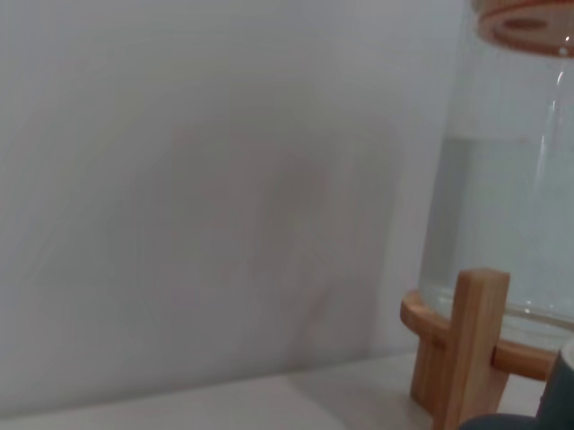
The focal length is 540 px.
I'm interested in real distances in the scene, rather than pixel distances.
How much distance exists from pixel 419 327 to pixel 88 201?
0.223 m

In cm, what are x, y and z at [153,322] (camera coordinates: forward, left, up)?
(40.1, 9.3, -7.7)

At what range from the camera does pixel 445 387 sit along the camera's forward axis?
11.04 inches

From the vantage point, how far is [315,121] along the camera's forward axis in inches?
17.62

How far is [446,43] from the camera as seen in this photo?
516mm

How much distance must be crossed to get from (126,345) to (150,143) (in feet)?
0.476

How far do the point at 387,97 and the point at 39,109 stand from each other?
29.1 cm

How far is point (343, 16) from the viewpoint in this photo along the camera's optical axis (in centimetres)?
44.1

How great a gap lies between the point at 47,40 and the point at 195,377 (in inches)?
10.38

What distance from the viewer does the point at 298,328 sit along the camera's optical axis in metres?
0.484

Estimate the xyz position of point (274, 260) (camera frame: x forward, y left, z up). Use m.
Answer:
(0.454, 0.005, -0.036)

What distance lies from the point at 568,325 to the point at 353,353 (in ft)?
0.774

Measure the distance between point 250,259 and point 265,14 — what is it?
0.186 m

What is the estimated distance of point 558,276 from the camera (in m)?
0.326

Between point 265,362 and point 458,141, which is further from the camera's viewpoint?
point 265,362

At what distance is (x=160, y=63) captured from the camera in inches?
14.32

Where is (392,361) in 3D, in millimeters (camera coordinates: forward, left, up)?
(540, -110, -142)

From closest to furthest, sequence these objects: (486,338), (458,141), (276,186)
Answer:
(486,338), (458,141), (276,186)

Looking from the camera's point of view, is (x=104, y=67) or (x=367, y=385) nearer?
(x=104, y=67)

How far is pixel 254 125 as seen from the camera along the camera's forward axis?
415mm

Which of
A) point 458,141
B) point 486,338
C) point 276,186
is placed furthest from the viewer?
point 276,186

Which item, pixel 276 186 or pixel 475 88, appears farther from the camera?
pixel 276 186

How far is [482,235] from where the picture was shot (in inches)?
13.00
